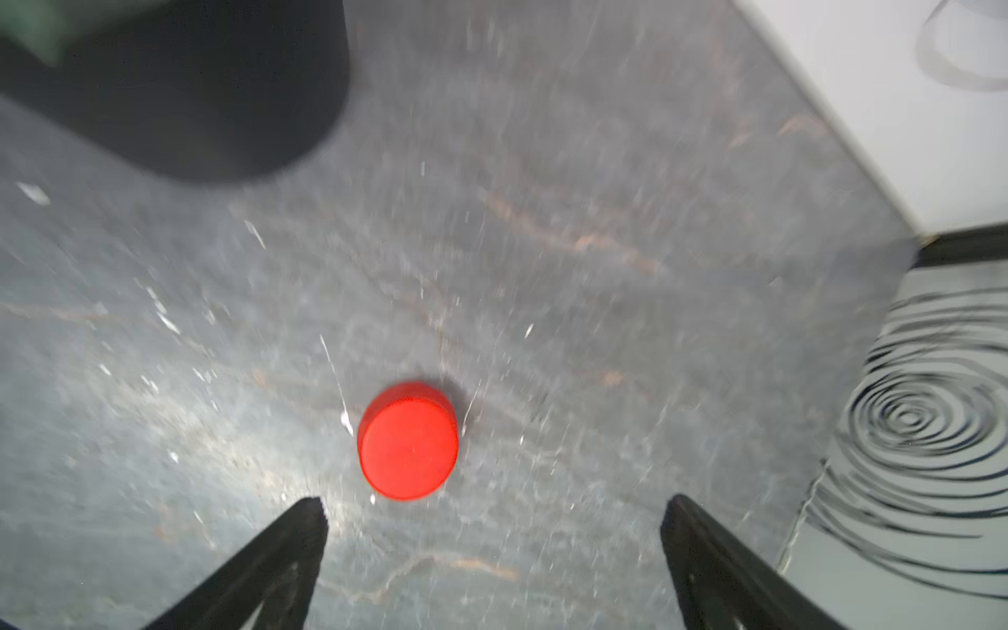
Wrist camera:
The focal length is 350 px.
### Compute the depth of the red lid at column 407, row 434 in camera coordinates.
Around 234 millimeters.

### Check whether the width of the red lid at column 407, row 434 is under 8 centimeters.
yes

